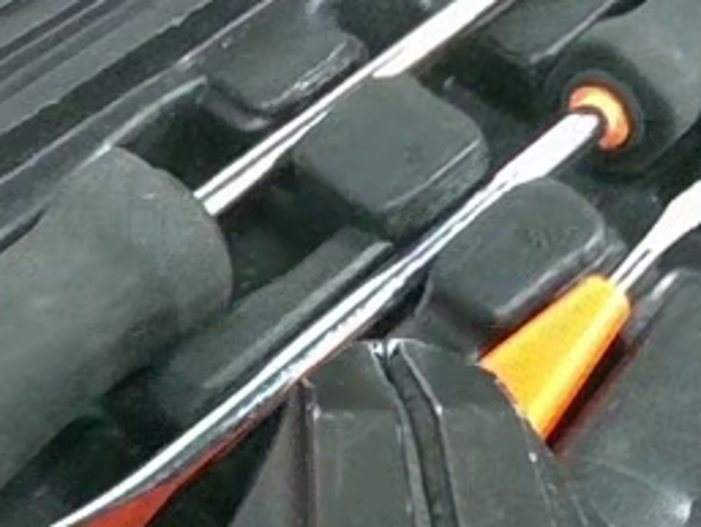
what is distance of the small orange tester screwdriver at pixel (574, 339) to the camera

10.7 centimetres

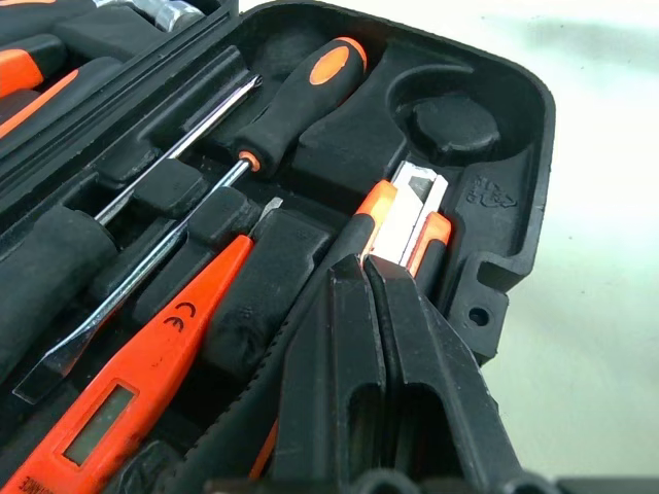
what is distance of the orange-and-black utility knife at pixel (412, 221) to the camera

12.2 centimetres

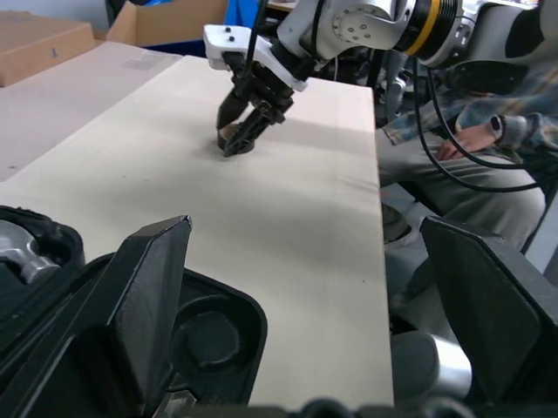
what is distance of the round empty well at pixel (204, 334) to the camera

21.8 centimetres

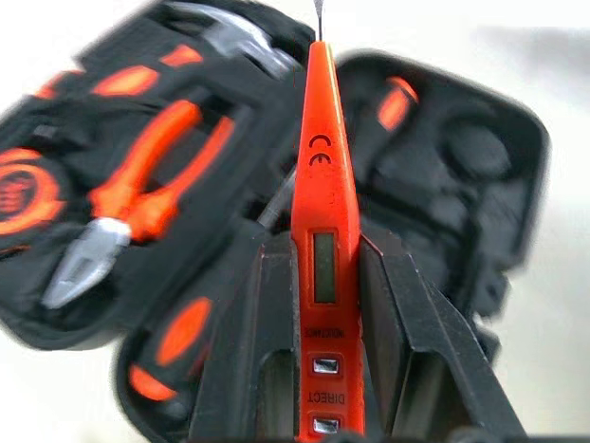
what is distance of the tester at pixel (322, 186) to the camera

8.7 centimetres

